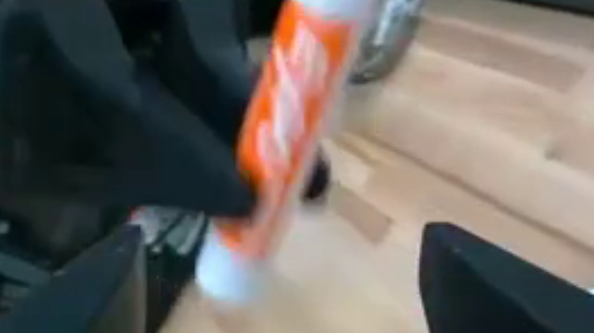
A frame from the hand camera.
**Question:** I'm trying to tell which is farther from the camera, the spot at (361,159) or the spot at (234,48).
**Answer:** the spot at (361,159)

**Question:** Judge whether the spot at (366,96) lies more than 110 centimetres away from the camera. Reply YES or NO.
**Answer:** NO

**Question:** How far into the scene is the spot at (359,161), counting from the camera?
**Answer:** approximately 61.8 centimetres

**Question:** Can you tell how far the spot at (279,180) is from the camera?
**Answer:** approximately 16.0 centimetres

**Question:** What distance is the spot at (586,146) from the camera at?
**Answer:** approximately 46.1 centimetres

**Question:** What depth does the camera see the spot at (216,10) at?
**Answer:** approximately 21.2 centimetres

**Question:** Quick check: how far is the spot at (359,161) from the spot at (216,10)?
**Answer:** approximately 41.5 centimetres

